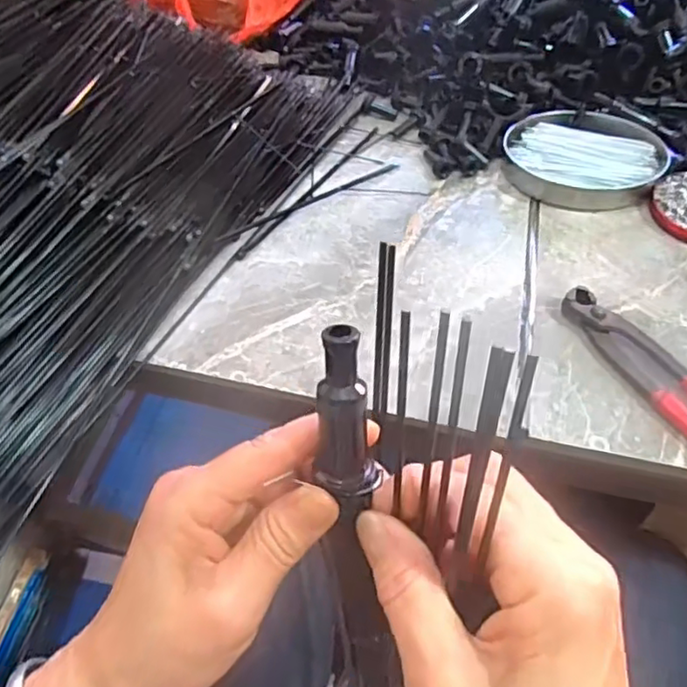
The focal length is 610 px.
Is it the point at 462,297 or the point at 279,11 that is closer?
the point at 462,297

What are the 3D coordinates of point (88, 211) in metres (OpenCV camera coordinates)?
(-0.201, -0.105, 0.465)

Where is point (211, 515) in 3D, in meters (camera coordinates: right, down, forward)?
(-0.049, 0.064, 0.231)

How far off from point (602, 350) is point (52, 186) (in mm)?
432

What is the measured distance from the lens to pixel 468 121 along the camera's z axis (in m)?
0.571

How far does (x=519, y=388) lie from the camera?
16.77 inches

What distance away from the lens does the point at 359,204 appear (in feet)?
1.758

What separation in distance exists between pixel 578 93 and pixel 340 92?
0.768 ft

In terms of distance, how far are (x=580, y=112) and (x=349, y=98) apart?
0.739ft

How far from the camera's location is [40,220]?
1.497 ft

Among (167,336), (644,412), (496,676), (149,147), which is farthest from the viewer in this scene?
(149,147)

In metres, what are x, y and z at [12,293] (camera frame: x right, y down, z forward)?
(-0.245, -0.038, 0.438)

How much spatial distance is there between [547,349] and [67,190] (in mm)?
386

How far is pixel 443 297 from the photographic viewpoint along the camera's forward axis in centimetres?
47.2

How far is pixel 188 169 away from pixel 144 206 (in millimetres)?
53

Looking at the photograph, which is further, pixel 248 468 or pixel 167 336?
pixel 167 336

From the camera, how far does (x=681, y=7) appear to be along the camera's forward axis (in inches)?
21.78

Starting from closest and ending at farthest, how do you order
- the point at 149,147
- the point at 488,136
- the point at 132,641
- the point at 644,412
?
the point at 132,641 → the point at 644,412 → the point at 149,147 → the point at 488,136

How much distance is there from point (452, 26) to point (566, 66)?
0.421 ft

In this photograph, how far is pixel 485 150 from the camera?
1.841 feet

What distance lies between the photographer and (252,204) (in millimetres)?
521

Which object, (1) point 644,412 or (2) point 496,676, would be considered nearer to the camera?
(2) point 496,676

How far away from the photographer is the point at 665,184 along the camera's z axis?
0.522 metres
